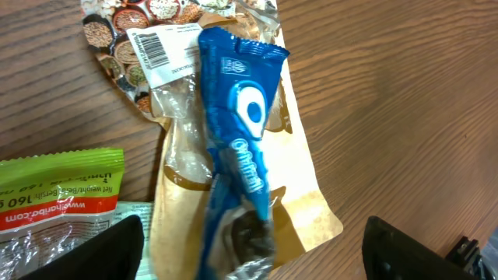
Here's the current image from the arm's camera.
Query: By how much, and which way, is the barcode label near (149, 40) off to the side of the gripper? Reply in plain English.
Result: About 0.063 m to the left, I think.
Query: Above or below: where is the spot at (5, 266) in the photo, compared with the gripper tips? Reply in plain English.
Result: In the photo, the spot at (5, 266) is below the gripper tips.
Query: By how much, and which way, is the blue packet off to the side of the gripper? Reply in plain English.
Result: About 0.003 m to the left, I think.
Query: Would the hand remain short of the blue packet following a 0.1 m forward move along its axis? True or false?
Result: false
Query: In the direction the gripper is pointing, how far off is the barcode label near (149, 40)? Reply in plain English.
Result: 0.100 m along the approach axis.
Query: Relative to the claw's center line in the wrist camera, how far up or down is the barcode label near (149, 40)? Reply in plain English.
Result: The barcode label near (149, 40) is 0.059 m up.
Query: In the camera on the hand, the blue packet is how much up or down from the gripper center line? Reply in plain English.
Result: 0.048 m up in the wrist view.
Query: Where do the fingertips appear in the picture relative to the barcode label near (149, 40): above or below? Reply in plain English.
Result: The fingertips appear below the barcode label near (149, 40) in the picture.
